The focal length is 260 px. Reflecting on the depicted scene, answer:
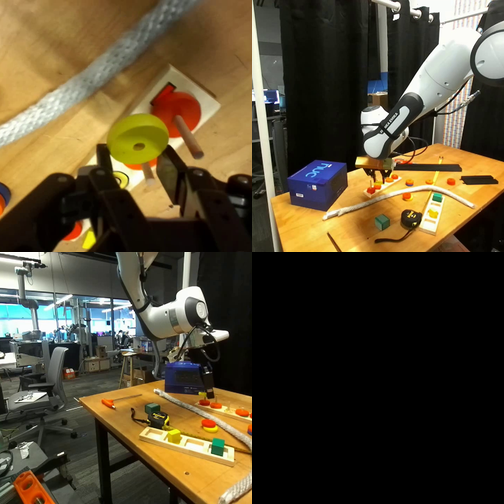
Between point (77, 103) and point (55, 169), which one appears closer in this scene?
point (77, 103)

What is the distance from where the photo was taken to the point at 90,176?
12.2cm

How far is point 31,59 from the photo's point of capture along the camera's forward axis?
7.20 inches

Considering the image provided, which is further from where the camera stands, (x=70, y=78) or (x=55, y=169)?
(x=55, y=169)

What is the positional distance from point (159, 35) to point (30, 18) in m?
0.09

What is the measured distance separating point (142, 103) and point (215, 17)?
7.6cm

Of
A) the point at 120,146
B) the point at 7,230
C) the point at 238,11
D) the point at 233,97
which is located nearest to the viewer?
the point at 7,230

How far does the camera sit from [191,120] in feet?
0.67

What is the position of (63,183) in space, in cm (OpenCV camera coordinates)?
(-2.8, 2.6, 11.2)

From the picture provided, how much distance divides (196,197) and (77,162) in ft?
0.49

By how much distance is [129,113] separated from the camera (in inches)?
8.41

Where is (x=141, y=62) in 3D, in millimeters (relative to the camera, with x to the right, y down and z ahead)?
(11, -47, 195)

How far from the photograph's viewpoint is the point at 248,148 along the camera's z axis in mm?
253

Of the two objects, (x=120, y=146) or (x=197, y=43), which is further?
(x=197, y=43)

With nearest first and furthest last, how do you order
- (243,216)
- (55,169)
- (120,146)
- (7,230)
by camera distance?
(7,230) → (243,216) → (120,146) → (55,169)

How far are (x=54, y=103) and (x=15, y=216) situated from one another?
0.12 metres

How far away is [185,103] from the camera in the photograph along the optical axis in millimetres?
198

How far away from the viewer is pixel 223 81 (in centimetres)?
21.2

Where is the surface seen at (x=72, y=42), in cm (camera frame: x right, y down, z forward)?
(-3.8, -6.0, 18.0)

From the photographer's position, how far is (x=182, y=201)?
141mm

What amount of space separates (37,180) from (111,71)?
0.449ft

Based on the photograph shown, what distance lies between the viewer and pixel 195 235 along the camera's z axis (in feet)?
0.30
